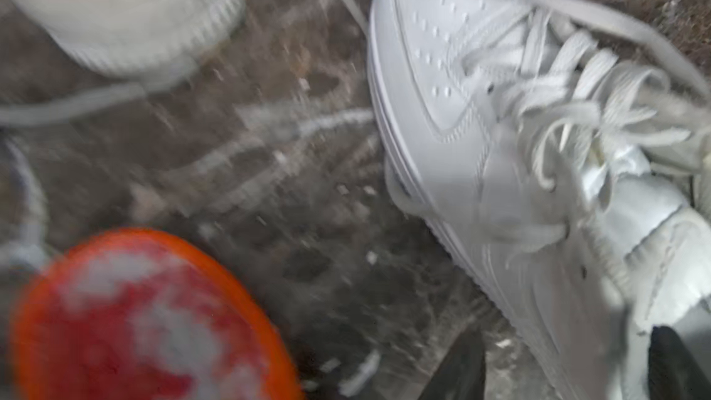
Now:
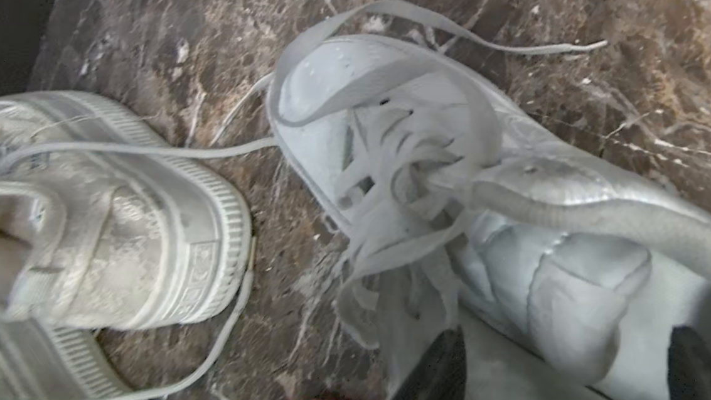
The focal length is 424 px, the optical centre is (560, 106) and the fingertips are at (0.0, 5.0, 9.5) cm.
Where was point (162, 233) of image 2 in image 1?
out of view
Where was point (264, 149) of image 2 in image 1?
out of view
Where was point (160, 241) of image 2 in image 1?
out of view
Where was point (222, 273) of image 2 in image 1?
[179, 40]
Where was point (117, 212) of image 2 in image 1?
out of view
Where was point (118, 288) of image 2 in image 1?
out of view
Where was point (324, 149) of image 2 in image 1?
[459, 20]
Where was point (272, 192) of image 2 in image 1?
[282, 13]
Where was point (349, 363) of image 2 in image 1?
[251, 227]
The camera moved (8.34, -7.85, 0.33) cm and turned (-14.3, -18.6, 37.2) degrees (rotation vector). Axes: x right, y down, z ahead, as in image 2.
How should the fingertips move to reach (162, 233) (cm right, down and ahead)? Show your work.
Same point in image 1: out of view, so can't triangulate
Estimated depth ≈ 22.1 cm
Right of the camera ≈ -20.8 cm
Down from the camera ≈ 6.3 cm
Offset = (right, down, depth) - fingertips = (-20.8, 6.3, 22.1) - (0.0, 5.0, 9.5) = (-20.8, 1.3, 12.6) cm
Between the fingers? no
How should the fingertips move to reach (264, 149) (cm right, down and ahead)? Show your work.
Same point in image 1: out of view, so can't triangulate
Estimated depth ≈ 26.6 cm
Right of the camera = (x - centre x) × depth / focal length = (264 - 560) × 26.6 / 424 = -18.6 cm
Down from the camera = (y - centre y) × depth / focal length = (149 - 106) × 26.6 / 424 = 2.7 cm
Offset = (right, down, depth) - fingertips = (-18.6, 2.7, 26.6) - (0.0, 5.0, 9.5) = (-18.6, -2.3, 17.1) cm
Between the fingers? no
